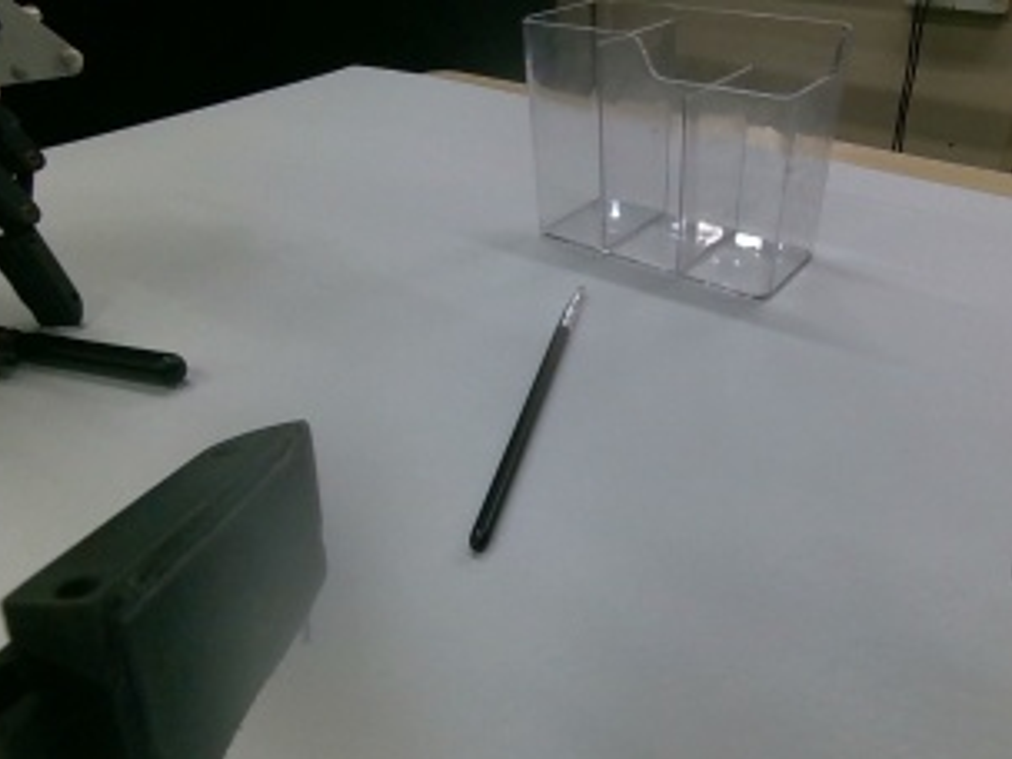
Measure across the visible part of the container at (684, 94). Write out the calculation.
Physical span ~ 13.2 cm
Opposite edges: (533, 133), (828, 162)
Span in pixels = sqrt((828 - 533)**2 + (162 - 133)**2) = 296 px
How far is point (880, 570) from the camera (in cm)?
19.6
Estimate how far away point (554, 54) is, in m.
0.306
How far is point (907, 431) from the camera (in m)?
0.242
